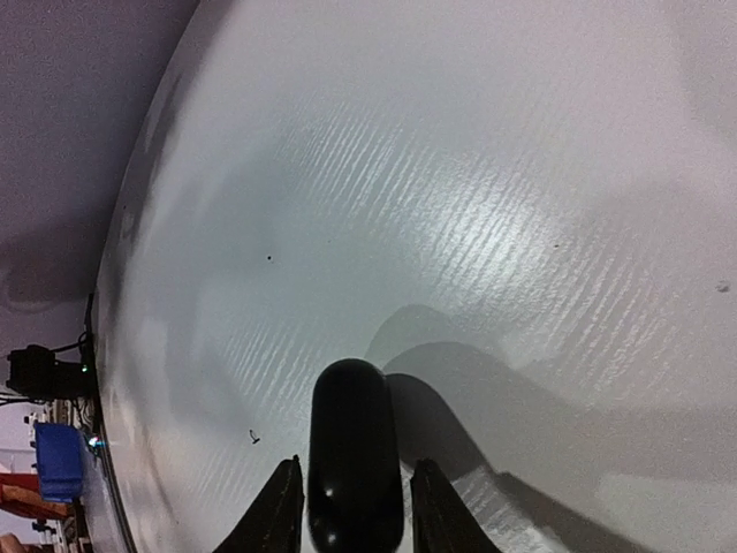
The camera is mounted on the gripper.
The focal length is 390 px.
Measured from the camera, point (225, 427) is 20.4cm away.
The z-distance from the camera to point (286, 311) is 17.6cm.
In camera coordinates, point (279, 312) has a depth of 18.0cm.
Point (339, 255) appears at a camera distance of 15.7cm.
